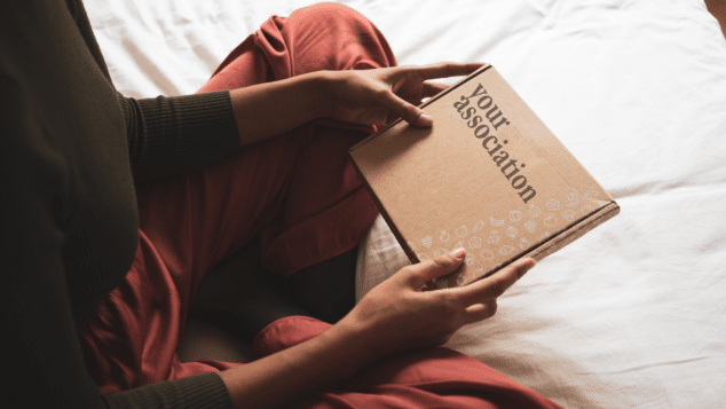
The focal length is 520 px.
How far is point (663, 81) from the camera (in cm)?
62.1
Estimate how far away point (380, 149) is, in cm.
52.6
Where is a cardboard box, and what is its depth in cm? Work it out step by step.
Position in the image: (479, 180)
Edge pixels: (350, 152), (618, 210)
Apparent size = √((618 − 350)² + (210 − 152)²) = 274 px
Actual size ≈ 26.0 cm
Depth = focal length × actual size / apparent size = 520 × 26.0 / 274 = 49.3 cm
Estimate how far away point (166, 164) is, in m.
0.523
